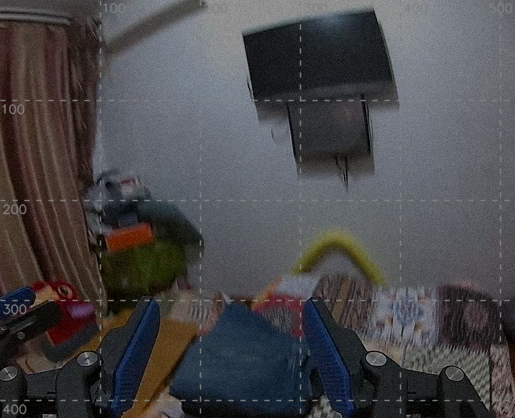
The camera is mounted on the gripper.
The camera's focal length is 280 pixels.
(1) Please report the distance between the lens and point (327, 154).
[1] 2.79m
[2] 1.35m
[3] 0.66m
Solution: 2
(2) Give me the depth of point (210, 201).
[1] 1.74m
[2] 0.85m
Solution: 1
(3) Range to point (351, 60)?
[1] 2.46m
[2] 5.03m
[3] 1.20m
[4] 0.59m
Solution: 3
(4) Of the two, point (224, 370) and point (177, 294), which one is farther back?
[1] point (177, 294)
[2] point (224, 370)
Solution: 1
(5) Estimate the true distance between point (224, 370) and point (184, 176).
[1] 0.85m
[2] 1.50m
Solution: 2
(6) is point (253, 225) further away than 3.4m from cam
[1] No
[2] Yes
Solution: 1
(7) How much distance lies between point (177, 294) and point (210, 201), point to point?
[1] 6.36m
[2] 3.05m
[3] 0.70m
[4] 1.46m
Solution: 3
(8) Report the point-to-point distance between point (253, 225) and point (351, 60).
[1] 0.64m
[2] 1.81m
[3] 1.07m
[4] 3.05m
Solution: 3
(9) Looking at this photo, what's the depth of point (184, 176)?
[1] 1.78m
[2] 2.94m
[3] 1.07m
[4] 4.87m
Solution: 1
